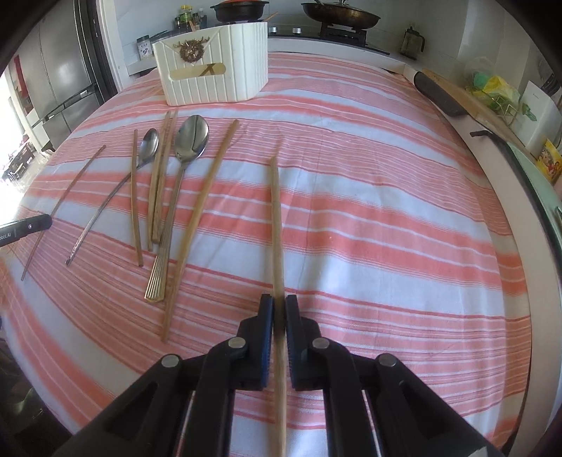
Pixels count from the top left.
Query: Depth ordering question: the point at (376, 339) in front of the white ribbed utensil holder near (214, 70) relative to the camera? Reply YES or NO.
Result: YES
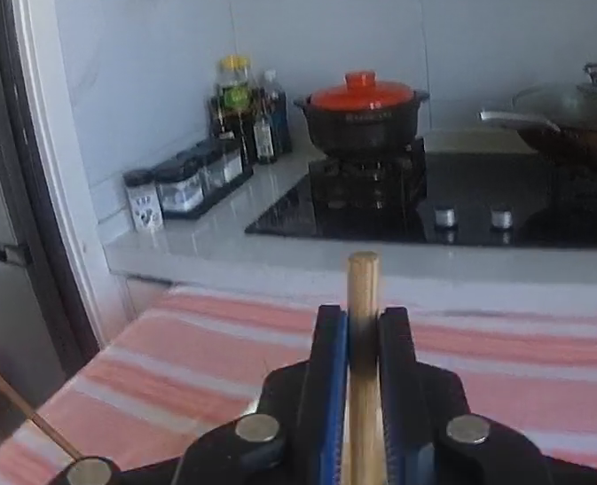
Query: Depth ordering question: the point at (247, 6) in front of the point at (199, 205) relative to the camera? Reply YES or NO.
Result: NO
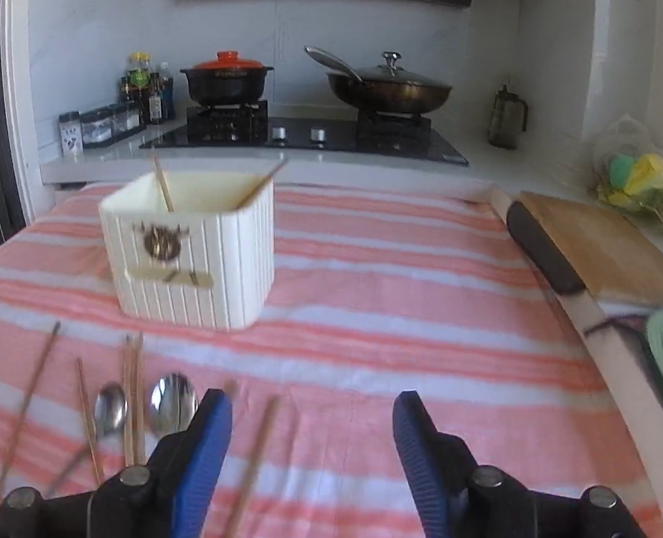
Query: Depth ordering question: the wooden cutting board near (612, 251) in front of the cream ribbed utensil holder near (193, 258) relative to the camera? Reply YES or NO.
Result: NO
